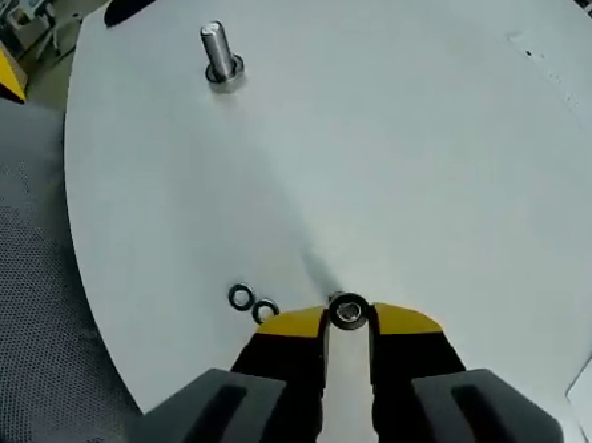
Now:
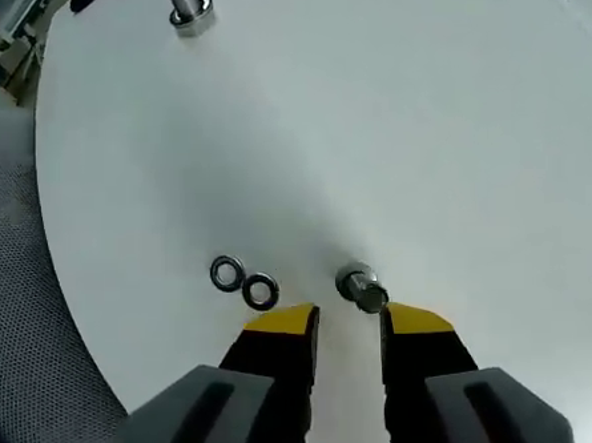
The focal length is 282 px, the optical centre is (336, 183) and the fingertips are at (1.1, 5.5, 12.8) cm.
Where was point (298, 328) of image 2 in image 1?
[310, 331]
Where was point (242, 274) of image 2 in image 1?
[253, 299]
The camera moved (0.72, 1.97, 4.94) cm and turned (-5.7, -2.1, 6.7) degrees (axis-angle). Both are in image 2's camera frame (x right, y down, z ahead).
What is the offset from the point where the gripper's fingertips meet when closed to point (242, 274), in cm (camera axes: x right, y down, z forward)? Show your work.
Match in image 1: (253, 299)
Lens distortion: large, but it mostly cancels out here
Without the rotation = (253, 299) rotated by (5.7, 2.1, -6.7) degrees = (279, 274)
Disparity in x = 279 - 242 = 37 px
Pixels from centre = 279 - 336 = -57 px
Depth = (focal length * move right - pixels from centre * move ahead) / disparity = (282 * 0.72 - (-57) * 4.94) / 37 = (203.04 - (-281.58)) / 37 = 484.62 / 37 = 13.1 cm
Right of the camera: about -4.7 cm
Down from the camera: about 4.6 cm
From the fingertips = (right, down, depth) - fingertips = (-4.7, 4.6, 13.1) - (1.1, 5.5, 12.8) = (-5.8, -0.9, 0.3) cm
Between the fingers? no
